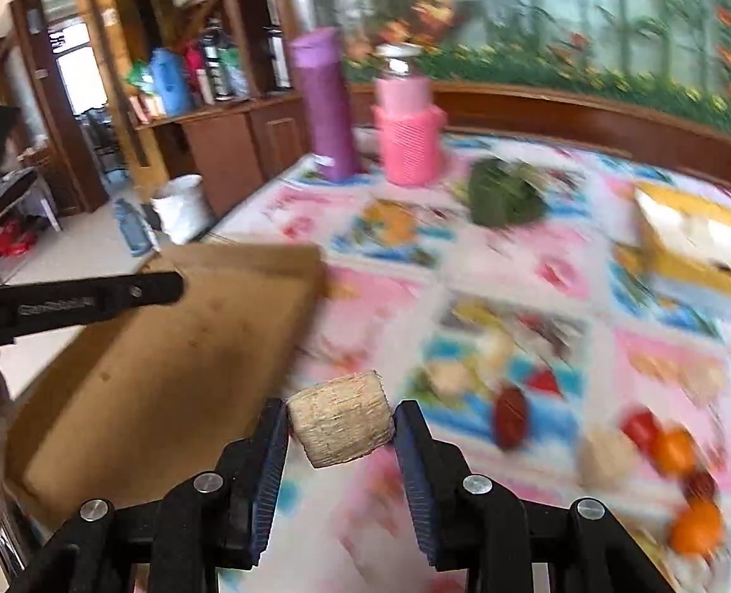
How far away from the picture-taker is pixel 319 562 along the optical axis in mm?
173

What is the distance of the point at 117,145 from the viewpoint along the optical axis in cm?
352.7

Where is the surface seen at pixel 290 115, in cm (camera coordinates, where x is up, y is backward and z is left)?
(74.6, -144.5, 29.8)

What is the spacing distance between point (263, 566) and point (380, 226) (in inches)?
13.88

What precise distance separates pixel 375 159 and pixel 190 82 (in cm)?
158.3

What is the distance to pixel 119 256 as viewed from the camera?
2.136 metres

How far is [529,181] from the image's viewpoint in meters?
0.478

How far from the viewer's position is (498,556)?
0.054 m

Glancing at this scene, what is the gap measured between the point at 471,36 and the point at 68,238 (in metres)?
3.325

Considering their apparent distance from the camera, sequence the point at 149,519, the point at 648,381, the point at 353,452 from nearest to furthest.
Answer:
the point at 149,519 < the point at 353,452 < the point at 648,381

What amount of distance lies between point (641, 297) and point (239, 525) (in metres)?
0.365

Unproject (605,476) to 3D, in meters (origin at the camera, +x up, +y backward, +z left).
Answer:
(-0.096, -0.165, -0.133)

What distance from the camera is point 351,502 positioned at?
201 mm

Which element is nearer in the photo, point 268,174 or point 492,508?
point 492,508

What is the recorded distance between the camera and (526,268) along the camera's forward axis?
0.343 metres

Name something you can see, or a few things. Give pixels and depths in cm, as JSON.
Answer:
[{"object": "ribbed tan cylinder", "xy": [342, 427], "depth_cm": 11.1}]

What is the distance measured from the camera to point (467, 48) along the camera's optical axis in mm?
1128

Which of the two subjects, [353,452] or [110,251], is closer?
[353,452]
